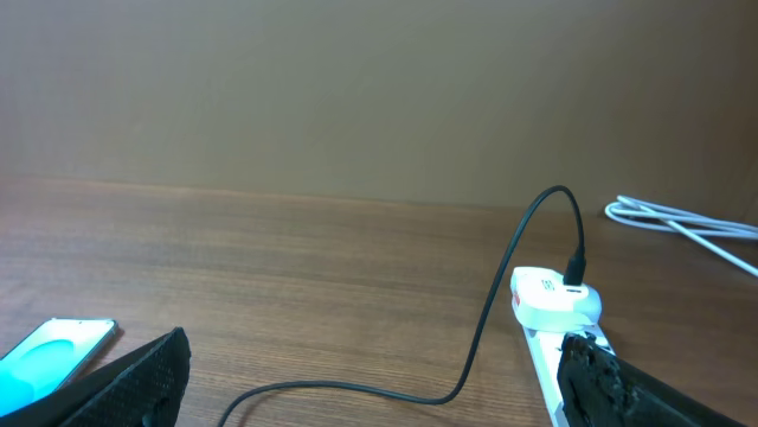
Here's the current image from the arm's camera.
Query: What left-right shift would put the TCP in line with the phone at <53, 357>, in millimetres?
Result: Left 266 millimetres.
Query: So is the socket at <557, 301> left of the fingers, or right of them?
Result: Right.
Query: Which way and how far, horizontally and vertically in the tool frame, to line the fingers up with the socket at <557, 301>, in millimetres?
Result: Right 155 millimetres / down 134 millimetres.
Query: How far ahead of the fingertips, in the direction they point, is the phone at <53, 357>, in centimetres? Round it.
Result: 16 centimetres.
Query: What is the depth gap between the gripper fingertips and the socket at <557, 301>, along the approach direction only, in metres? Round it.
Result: 0.20 metres.
